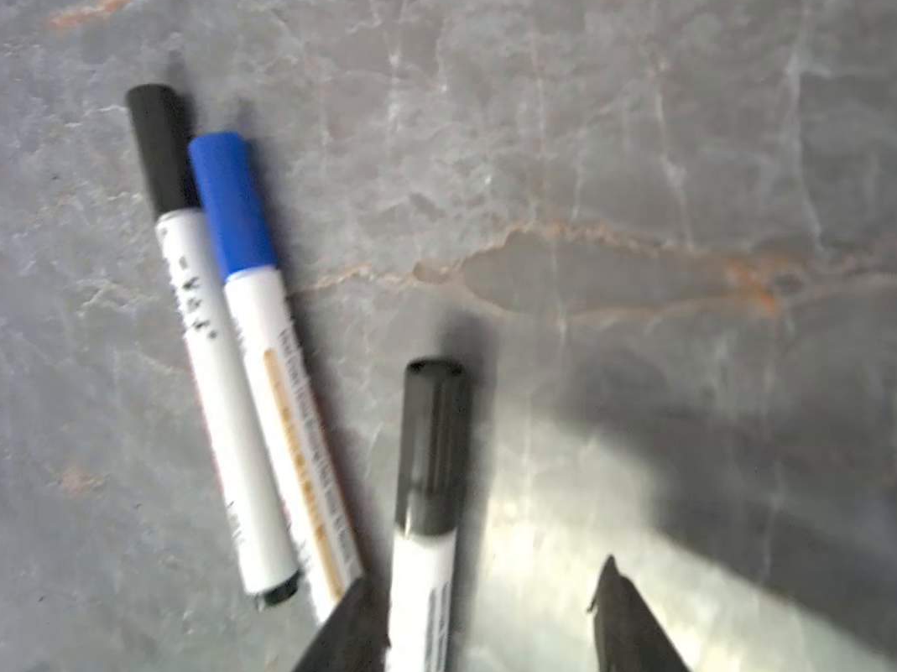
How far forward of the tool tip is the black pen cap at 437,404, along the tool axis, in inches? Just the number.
1.3

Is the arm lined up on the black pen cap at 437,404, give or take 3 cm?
yes

